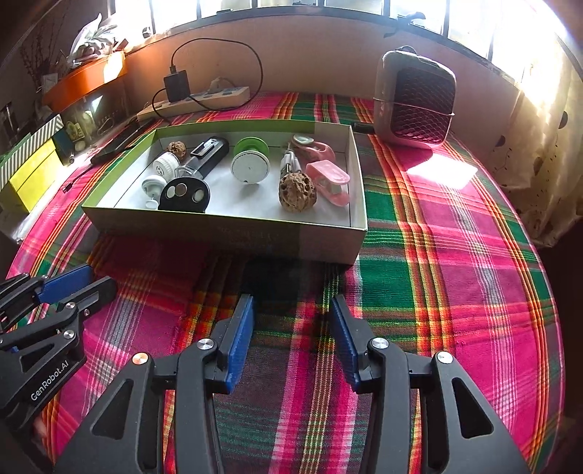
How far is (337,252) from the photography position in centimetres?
13.7

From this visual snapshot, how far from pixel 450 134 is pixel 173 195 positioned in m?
0.501

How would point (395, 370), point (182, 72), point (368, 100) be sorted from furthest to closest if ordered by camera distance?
1. point (368, 100)
2. point (182, 72)
3. point (395, 370)

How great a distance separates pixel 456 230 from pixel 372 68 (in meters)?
0.410

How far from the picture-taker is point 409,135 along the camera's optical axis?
0.237 m

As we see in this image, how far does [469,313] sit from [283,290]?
13.6 cm

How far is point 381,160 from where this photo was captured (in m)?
0.232

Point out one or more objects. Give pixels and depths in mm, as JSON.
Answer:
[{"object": "black oval holder", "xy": [184, 194], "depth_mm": 161}, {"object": "power strip", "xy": [196, 100], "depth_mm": 344}, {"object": "green-and-white spool", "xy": [251, 160], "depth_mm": 177}, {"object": "small heater", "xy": [415, 106], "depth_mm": 203}, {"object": "shallow green cardboard box", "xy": [233, 233], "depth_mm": 137}]

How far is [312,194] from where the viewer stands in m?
0.163

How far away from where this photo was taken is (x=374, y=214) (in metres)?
0.177

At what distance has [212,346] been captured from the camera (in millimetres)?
75

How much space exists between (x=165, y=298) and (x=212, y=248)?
4.9cm

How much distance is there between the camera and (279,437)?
0.082m

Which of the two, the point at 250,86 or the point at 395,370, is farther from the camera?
the point at 250,86

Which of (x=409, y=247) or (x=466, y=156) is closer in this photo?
(x=409, y=247)

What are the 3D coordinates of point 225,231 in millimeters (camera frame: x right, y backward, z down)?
(-40, -136, -8)

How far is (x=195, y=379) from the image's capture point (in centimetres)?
5.7

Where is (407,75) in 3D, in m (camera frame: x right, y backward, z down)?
(0.135, -0.178, -0.196)
